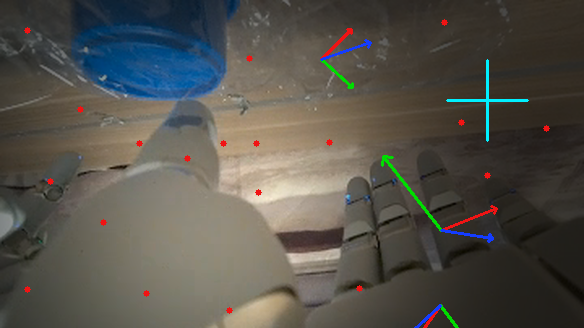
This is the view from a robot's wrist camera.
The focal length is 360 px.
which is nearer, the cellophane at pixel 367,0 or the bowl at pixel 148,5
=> bowl
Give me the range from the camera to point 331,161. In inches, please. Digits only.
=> 25.4
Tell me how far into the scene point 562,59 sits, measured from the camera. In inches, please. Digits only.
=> 11.3
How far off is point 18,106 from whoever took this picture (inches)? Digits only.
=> 16.0
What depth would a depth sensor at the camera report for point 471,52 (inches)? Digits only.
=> 11.0
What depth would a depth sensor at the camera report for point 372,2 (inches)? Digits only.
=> 8.5
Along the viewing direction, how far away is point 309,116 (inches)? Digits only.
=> 17.9
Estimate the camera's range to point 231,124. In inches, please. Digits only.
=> 19.2
